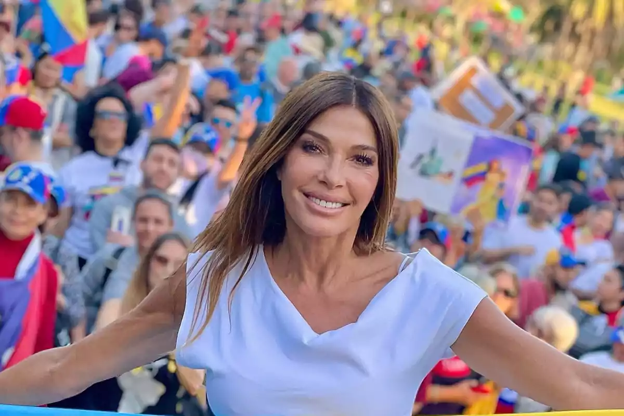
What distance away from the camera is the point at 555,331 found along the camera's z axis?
4.53 m

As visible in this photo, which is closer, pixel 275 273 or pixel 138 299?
pixel 275 273

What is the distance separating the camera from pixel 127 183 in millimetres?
4973

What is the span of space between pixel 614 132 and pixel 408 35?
16.6ft

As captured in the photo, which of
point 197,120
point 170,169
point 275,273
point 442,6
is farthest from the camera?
point 442,6

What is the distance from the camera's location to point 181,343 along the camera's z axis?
6.21 ft

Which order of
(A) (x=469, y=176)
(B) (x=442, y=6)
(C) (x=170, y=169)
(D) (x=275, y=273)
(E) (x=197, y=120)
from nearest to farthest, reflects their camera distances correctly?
(D) (x=275, y=273) → (C) (x=170, y=169) → (A) (x=469, y=176) → (E) (x=197, y=120) → (B) (x=442, y=6)

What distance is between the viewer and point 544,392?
179cm

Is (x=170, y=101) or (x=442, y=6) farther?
(x=442, y=6)

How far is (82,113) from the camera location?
200 inches

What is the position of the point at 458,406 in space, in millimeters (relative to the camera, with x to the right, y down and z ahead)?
(710, 961, 4246)

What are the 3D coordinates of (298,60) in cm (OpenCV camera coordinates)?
(-13, -149, 887)

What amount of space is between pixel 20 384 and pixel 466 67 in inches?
185

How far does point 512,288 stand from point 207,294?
3.35m

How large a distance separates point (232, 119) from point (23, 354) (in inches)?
121

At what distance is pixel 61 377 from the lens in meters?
2.02

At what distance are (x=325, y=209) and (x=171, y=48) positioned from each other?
684 centimetres

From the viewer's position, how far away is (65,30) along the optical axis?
6.01m

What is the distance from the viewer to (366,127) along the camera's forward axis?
1.91m

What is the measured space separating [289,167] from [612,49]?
85.6 ft

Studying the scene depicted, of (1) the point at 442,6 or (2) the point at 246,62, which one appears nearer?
(2) the point at 246,62

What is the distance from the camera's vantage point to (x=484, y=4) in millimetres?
22156

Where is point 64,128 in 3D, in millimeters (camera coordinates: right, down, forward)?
(-1570, -504, 5582)
